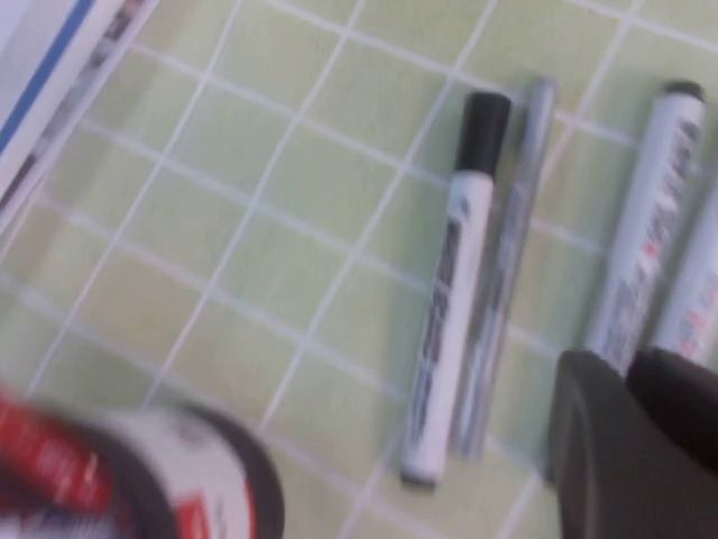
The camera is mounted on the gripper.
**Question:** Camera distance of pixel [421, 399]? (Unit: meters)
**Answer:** roughly 0.236 m

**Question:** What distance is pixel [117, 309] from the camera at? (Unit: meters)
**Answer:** roughly 0.287 m

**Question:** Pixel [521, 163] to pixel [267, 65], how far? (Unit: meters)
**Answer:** roughly 0.114 m

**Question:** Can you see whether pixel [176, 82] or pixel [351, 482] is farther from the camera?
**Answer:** pixel [176, 82]

